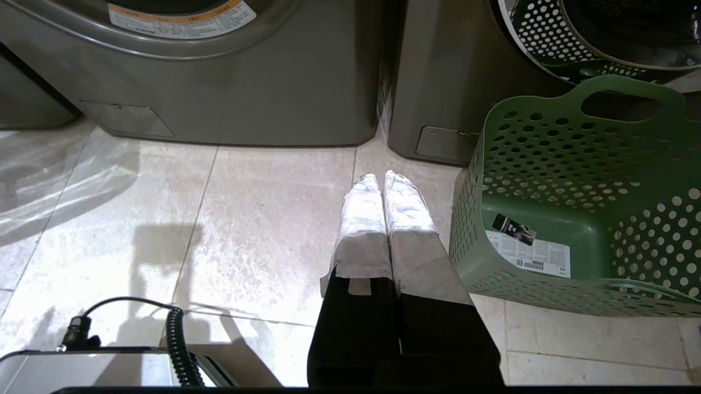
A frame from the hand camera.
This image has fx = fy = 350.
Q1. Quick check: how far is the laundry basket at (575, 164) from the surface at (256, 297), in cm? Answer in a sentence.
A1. The estimated distance from the surface at (256, 297) to the laundry basket at (575, 164) is 64.8 cm.

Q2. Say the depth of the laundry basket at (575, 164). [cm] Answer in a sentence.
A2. Looking through the camera, the laundry basket at (575, 164) is about 62.5 cm away.

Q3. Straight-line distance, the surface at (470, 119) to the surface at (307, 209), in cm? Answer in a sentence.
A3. The Euclidean distance from the surface at (470, 119) to the surface at (307, 209) measures 38.0 cm.

